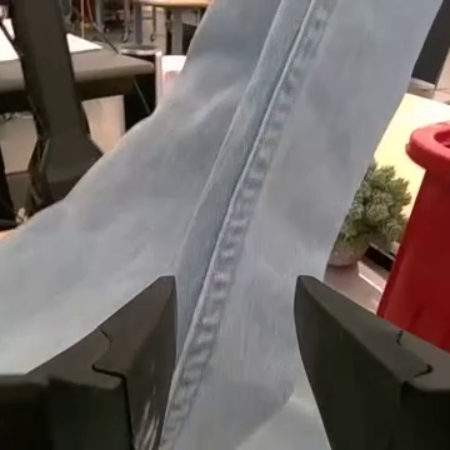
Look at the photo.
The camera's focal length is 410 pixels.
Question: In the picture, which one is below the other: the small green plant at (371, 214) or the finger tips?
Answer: the finger tips

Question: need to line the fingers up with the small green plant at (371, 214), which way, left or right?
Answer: right

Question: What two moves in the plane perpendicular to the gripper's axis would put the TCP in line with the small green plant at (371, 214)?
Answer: 7.2 inches right and 3.4 inches down

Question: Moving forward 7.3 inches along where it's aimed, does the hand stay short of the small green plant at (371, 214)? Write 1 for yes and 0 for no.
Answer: 1

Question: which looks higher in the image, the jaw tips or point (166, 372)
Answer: the jaw tips

